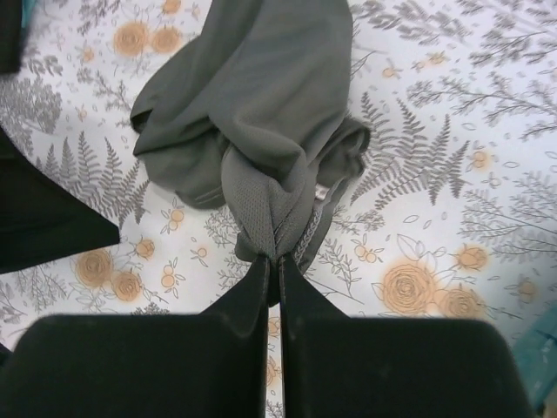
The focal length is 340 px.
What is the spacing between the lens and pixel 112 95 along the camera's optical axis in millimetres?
351

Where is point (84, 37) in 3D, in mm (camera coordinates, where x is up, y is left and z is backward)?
(191, 211, -367)

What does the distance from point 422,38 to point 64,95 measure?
36.3 cm

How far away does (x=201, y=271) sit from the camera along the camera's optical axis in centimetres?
31.0

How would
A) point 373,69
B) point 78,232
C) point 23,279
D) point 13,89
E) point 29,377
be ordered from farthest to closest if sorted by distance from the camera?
1. point 13,89
2. point 23,279
3. point 373,69
4. point 78,232
5. point 29,377

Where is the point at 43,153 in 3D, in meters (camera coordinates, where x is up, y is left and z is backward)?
(0.063, 0.249, -0.357)

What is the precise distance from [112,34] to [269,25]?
22.5cm

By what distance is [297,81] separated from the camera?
22.0 cm

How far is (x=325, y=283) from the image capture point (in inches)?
11.36

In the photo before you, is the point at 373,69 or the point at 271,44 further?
the point at 373,69

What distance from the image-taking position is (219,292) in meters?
0.30

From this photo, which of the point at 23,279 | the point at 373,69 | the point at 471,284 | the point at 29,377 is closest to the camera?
the point at 29,377

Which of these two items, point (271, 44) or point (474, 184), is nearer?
point (271, 44)

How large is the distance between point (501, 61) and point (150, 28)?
0.34m

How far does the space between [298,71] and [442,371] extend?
0.22m

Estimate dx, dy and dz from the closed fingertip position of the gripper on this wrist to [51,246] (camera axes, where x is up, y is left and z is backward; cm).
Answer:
(-0.1, 13.7, -5.7)

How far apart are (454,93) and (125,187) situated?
31.3 cm

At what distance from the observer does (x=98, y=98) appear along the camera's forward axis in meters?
0.35

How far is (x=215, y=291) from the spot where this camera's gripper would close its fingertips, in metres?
0.17

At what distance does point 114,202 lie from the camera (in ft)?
1.10

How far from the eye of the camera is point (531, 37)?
0.930 feet

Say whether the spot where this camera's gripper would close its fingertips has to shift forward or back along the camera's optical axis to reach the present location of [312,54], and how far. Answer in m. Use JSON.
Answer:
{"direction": "forward", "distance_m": 0.078}

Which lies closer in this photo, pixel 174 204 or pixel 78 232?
pixel 78 232

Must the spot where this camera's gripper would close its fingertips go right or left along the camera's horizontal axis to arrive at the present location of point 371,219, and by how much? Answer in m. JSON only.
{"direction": "right", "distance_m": 0.079}

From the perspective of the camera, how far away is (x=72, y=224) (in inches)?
8.41

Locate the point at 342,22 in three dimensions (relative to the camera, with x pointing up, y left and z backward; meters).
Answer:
(0.139, -0.046, -0.248)

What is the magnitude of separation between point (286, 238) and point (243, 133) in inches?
2.58
